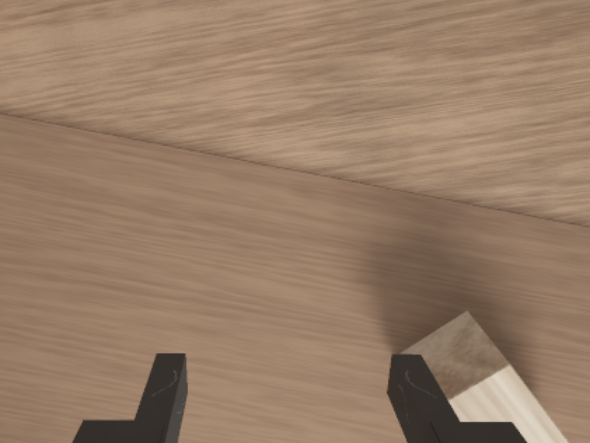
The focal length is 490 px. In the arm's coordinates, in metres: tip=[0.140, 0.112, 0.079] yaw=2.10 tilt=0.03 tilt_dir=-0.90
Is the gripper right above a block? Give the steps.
Block: pixel (494, 393)
Going straight down, the gripper lands at: (281, 258)
Offset right in the image ≈ 0.081 m
Offset up in the image ≈ -0.037 m
Image right, in the arm's axes = (cos(yaw), sin(yaw)) = (cos(2.10), sin(2.10)) = (-0.505, 0.863)
Image up, in the arm's axes = (-sin(yaw), cos(yaw)) = (-0.863, -0.505)
Move = offset right × image right + offset up × image up = 0.081 × (-0.505, 0.863) + (-0.037) × (-0.863, -0.505) = (-0.009, 0.089) m
New position = tip + move = (0.140, 0.112) + (-0.009, 0.089) = (0.131, 0.201) m
Distance to move = √((-0.009)² + 0.089²) = 0.089 m
Lined up (within 0.02 m)? 0.089 ≥ 0.02, so no
